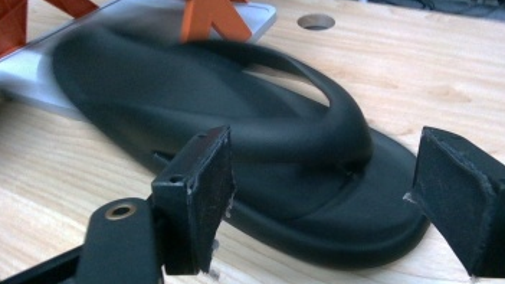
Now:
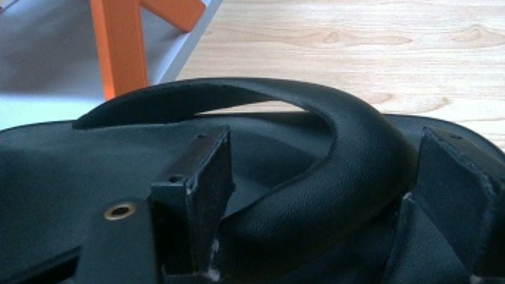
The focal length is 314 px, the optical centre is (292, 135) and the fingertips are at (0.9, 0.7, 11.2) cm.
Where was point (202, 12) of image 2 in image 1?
[248, 38]
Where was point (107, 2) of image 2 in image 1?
[193, 18]
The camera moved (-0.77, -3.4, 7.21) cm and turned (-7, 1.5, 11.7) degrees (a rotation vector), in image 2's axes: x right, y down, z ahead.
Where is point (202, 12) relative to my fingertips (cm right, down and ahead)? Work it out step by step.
Match in image 1: (248, 38)
Lens distortion: small
With the camera's turn undone = (248, 38) rotated by (7, -1.5, -11.7) degrees = (214, 6)
Parallax in x = 214 − 202 = 12 px
Pixels from centre = 214 − 292 = -78 px
Depth = (focal length × move right − pixels from centre × move ahead) / parallax = (314 × (-0.77) − (-78) × 7.21) / 12 = (-241.78 − (-562.38)) / 12 = 320.6 / 12 = 26.7 cm
Right of the camera ≈ -7.8 cm
Down from the camera ≈ -10.5 cm
From the fingertips = (right, down, depth) − fingertips = (-7.8, -10.5, 26.7) − (0.9, 0.7, 11.2) = (-8.7, -11.2, 15.5) cm
Between the fingers? no
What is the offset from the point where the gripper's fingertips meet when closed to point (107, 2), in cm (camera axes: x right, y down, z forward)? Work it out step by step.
Match in image 1: (193, 18)
Lens distortion: small
With the camera's turn undone = (193, 18) rotated by (7, -1.5, -11.7) degrees = (151, -4)
Parallax in x = 151 − 107 = 44 px
Pixels from centre = 151 − 292 = -141 px
Depth = (focal length × move right − pixels from centre × move ahead) / parallax = (314 × (-0.77) − (-141) × 7.21) / 44 = (-241.78 − (-1016.61)) / 44 = 774.83 / 44 = 17.6 cm
Right of the camera ≈ -10.5 cm
Down from the camera ≈ -7.6 cm
From the fingertips = (right, down, depth) − fingertips = (-10.5, -7.6, 17.6) − (0.9, 0.7, 11.2) = (-11.4, -8.3, 6.4) cm
Between the fingers? no
